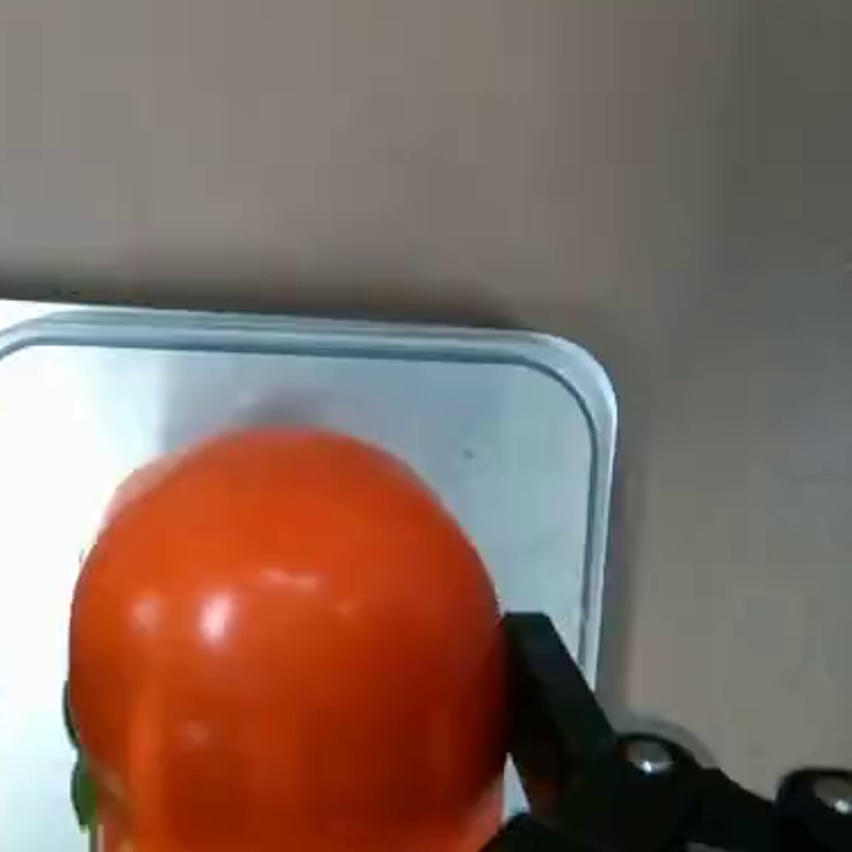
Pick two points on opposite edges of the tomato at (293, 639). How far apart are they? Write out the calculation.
Actual span ≈ 6.6 cm
Opposite edges: (68, 639), (507, 639)
Span in the image = 507 − 68 = 439 px
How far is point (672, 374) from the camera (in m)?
0.23
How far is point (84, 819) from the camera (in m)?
0.15
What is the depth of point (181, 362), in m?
0.19
